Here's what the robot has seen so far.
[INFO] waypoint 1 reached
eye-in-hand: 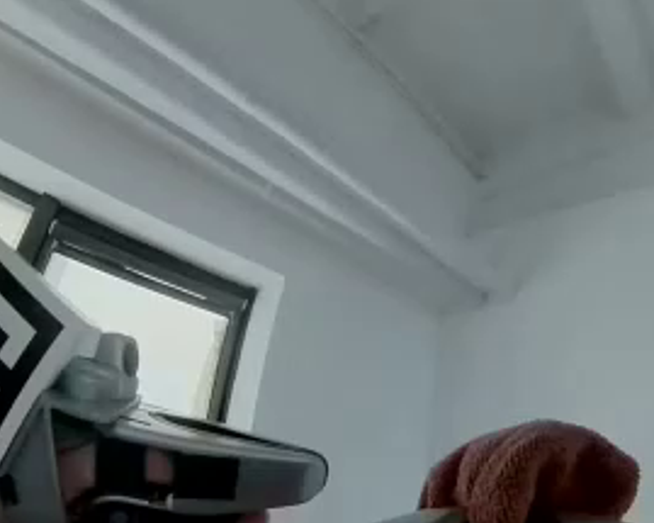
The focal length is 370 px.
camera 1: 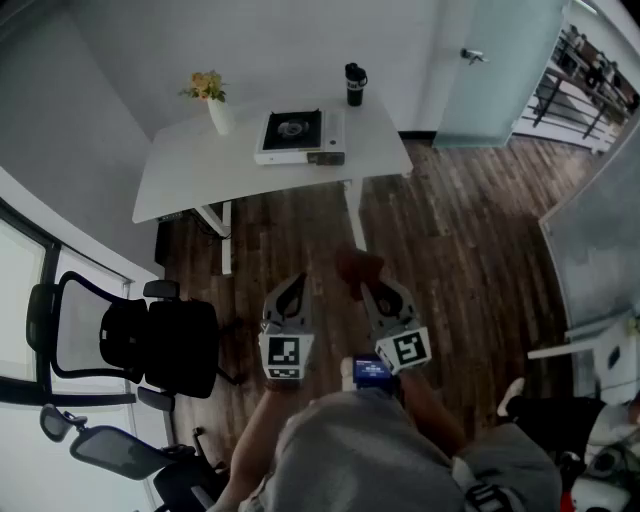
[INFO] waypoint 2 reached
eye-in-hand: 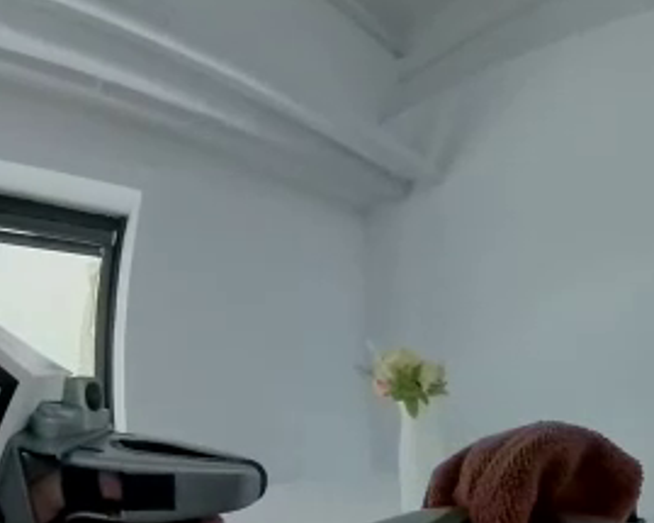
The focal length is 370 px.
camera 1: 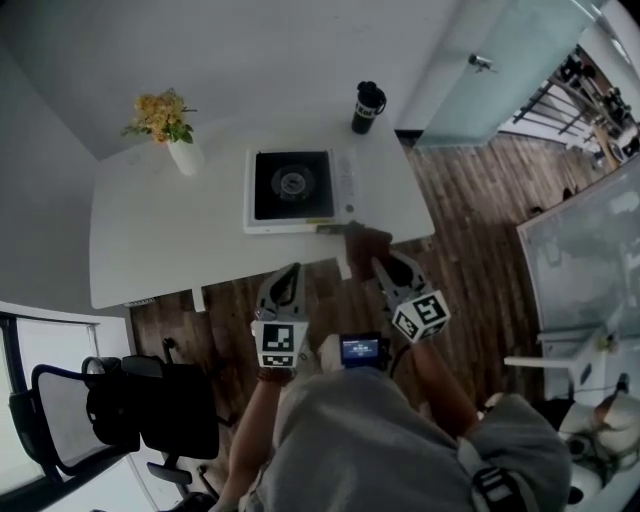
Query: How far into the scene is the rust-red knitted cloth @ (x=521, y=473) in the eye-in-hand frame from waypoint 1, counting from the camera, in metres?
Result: about 0.08m
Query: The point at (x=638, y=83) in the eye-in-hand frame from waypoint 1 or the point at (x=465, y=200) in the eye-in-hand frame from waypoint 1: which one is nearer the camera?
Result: the point at (x=638, y=83) in the eye-in-hand frame from waypoint 1
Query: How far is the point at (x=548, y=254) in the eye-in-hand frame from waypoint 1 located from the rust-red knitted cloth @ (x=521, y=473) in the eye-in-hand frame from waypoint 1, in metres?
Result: about 2.01m
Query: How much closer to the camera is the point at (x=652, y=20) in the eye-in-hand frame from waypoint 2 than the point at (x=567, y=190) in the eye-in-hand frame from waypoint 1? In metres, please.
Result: 0.88m
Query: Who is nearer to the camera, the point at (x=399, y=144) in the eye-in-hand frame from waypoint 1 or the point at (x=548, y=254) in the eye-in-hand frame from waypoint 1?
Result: the point at (x=548, y=254) in the eye-in-hand frame from waypoint 1
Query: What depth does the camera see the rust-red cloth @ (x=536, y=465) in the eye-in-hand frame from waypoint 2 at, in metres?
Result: about 0.08m
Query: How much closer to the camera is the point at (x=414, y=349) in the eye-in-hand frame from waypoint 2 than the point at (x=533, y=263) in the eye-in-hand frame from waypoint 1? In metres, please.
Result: 0.24m
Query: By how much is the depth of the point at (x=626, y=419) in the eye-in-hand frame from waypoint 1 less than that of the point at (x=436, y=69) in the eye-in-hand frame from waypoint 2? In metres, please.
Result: 0.90m
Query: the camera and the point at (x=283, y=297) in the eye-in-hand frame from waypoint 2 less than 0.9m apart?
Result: no
